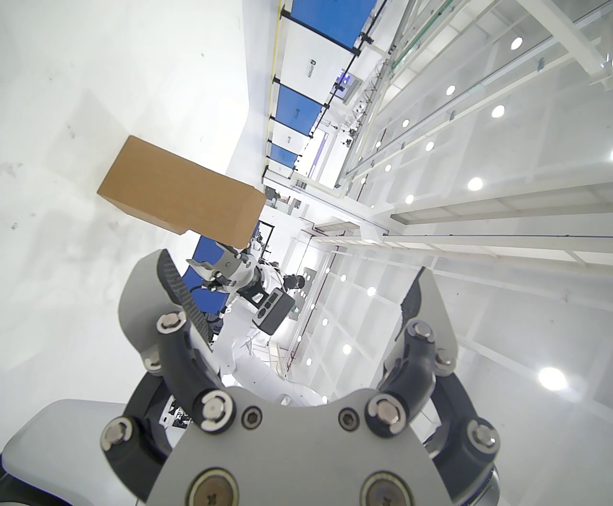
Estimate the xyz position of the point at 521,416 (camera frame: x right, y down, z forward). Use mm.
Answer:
(5688, 3988, 5237)

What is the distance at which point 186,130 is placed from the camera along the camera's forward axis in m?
0.39

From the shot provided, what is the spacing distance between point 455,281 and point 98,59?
31.432 ft

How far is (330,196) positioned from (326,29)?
5715mm

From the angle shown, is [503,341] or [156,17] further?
[503,341]

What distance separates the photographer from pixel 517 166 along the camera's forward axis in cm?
573.4

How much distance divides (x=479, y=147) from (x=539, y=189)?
9.759 ft

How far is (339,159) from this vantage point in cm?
855.6

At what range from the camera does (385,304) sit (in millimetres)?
8858

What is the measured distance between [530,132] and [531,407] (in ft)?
23.21

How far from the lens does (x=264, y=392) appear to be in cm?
62.0

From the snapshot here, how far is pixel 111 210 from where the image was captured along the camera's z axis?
0.29 m

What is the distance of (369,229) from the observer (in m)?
8.79

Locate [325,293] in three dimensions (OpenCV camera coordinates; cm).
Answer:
(124.4, 156.6, 1052.9)

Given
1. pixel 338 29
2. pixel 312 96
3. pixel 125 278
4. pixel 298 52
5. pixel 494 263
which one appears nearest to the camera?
pixel 125 278

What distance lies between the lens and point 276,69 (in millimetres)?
3682

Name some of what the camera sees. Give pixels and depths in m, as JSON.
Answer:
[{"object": "ceiling beams", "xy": [480, 238], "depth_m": 5.721}]

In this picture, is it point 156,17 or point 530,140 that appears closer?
point 156,17
